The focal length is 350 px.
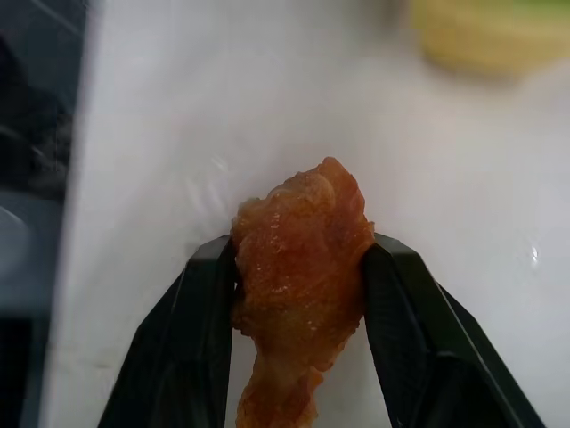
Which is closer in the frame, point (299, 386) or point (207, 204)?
point (299, 386)

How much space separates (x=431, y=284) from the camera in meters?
0.068

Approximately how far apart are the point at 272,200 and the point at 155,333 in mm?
38

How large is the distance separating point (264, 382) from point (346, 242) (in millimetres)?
39

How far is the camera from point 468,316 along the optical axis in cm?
6.4

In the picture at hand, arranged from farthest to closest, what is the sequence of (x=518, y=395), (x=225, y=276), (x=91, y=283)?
(x=91, y=283), (x=225, y=276), (x=518, y=395)

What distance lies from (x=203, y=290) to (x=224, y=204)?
58 millimetres

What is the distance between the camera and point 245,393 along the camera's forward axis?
8.7 cm

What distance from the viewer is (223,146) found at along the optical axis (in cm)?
13.1

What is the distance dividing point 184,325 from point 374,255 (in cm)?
4.3

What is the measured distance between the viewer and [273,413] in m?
0.082

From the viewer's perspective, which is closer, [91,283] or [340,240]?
[340,240]

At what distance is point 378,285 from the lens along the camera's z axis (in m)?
0.077

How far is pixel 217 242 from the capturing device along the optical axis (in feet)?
0.280

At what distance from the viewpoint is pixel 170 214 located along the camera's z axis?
4.87 inches

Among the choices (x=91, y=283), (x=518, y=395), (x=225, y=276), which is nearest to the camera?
(x=518, y=395)

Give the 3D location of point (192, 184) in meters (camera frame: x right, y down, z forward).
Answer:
(-0.032, -0.011, 0.127)

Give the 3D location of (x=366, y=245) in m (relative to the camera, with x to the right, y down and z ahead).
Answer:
(0.021, 0.008, 0.084)

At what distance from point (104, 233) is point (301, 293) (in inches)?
3.21

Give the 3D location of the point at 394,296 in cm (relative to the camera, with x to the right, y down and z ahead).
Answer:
(2.2, 1.6, 6.9)

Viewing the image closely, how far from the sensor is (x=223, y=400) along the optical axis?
0.073m

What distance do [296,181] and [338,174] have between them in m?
0.011

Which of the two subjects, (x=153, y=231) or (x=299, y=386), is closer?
(x=299, y=386)
